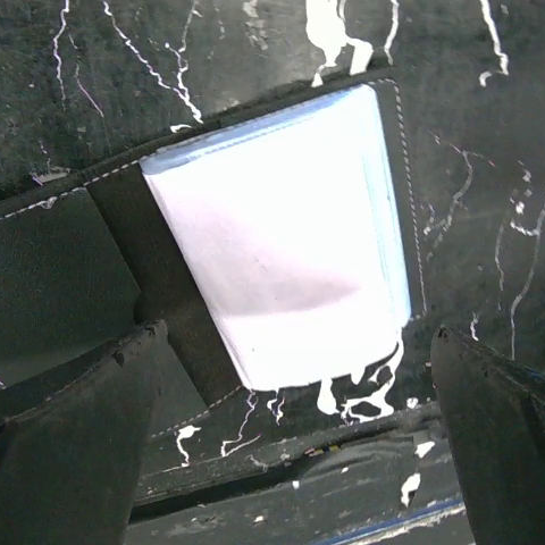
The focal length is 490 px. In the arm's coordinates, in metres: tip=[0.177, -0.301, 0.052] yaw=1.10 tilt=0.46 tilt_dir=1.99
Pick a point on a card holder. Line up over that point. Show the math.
Card holder: at (34, 275)
Spot straight below the gripper: (275, 292)
Gap right in the image ≈ -0.074 m
Gap up in the image ≈ 0.015 m
Image right, in the arm's axes = (cos(yaw), sin(yaw)) = (cos(1.10), sin(1.10)) = (0.454, 0.891)
Image up, in the arm's axes = (-sin(yaw), cos(yaw)) = (-0.891, 0.454)
Move = gap right × image right + gap up × image up = -0.074 × (0.454, 0.891) + 0.015 × (-0.891, 0.454) = (-0.047, -0.059) m
Goal = tip + move = (0.177, -0.301) + (-0.047, -0.059) = (0.130, -0.360) m
Length of the move = √((-0.047)² + (-0.059)²) = 0.075 m
Lined up already (within 0.02 m)? 0.075 ≥ 0.02, so no
